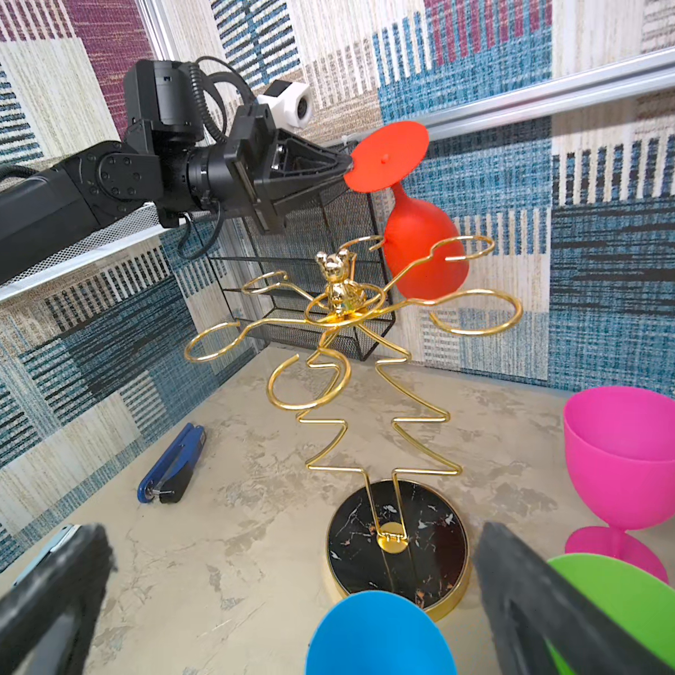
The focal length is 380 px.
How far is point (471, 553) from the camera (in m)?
0.406
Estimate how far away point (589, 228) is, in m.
0.483
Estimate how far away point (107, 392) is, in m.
0.746
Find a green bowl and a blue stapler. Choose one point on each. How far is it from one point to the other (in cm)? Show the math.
Green bowl: pixel (638, 601), depth ~ 21.4 cm
Blue stapler: pixel (165, 484), depth ~ 59.6 cm
Gap across the image ~ 40.2 cm
Depth gap = 59.6 - 21.4 = 38.2 cm
Total distance = sqrt(gap across the image**2 + depth gap**2) = sqrt(40.2**2 + 38.2**2) = 55.5 cm
